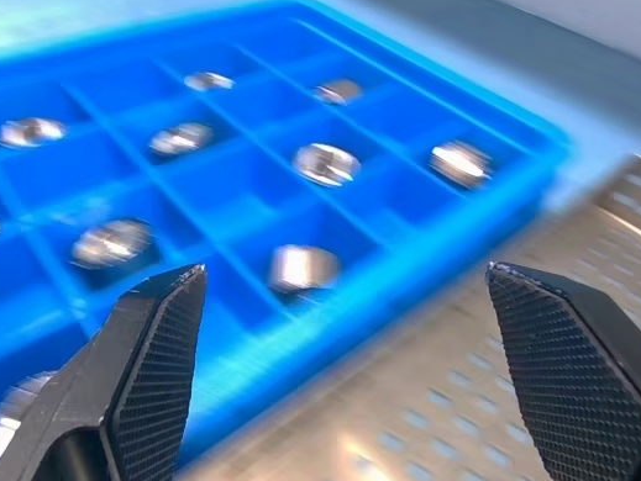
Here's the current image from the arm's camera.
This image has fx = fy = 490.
Input: Can you tell me whether pixel [384, 110] or pixel [384, 321] is closer to the camera?
Options: pixel [384, 321] | pixel [384, 110]
Output: pixel [384, 321]
Input: Which is closer to where the photo was taken from, pixel [550, 370] or pixel [420, 176]?
Options: pixel [420, 176] | pixel [550, 370]
Output: pixel [550, 370]
Input: I'm trying to tell which is farther from the camera, pixel [460, 167] or pixel [45, 9].
Options: pixel [45, 9] | pixel [460, 167]
Output: pixel [45, 9]
Input: How far is pixel [289, 459] from me, looking through this camera?
Options: 39.9 cm | 8.5 cm | 18.4 cm
Output: 18.4 cm
Input: Estimate the distance that separates pixel [384, 321] and pixel [420, 176].
Options: 17.1 cm | 8.5 cm
Output: 8.5 cm
Input: Estimate the distance that separates pixel [460, 167] and pixel [550, 370].
Options: 41.3 cm | 10.2 cm | 20.5 cm
Output: 20.5 cm
Input: how far is pixel [289, 459] from pixel [384, 110] in real life
Options: 66.5 cm | 21.8 cm | 38.1 cm | 12.5 cm
Output: 21.8 cm
